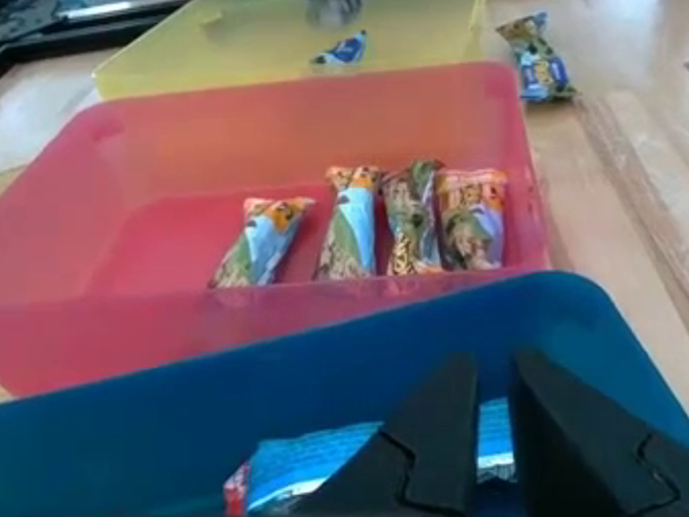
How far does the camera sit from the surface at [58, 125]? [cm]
58.1
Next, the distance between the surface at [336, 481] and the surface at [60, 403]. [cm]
17.8
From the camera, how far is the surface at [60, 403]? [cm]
21.9
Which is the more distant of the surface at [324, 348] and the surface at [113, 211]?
surface at [113, 211]
